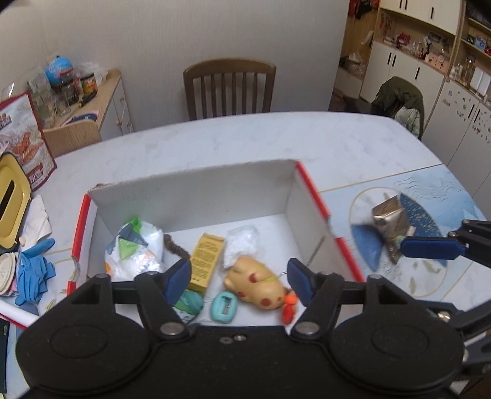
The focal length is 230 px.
- How wide is the yellow carton from the gripper's point of view?
- 1.2 in
- Determine whether the yellow carton or the white cardboard box is closer to the camera.
- The yellow carton
